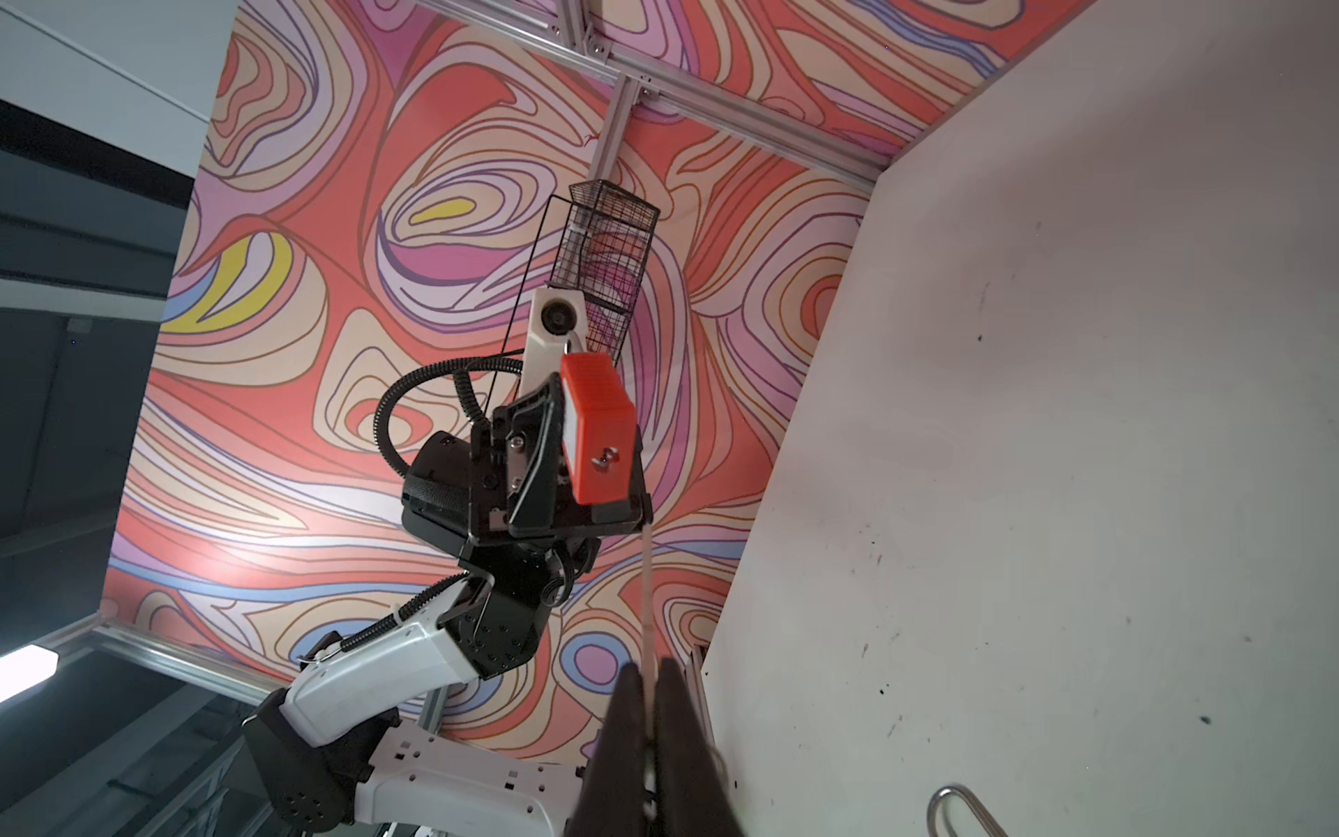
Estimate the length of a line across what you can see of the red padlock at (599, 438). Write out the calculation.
Actual size ~ 5.6 cm
Endpoints: (596, 353), (602, 503)
Size in the image = sqrt((602 - 596)**2 + (503 - 353)**2) = 150 px
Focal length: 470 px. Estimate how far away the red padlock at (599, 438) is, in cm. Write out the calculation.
Depth = focal length * actual size / size in the image = 470 * 5.6 / 150 = 17.5 cm
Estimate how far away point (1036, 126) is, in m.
0.356
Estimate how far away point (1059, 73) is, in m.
0.349
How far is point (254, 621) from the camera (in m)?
0.755
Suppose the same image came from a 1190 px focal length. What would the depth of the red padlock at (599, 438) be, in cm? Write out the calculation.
Depth = focal length * actual size / size in the image = 1190 * 5.6 / 150 = 44.4 cm
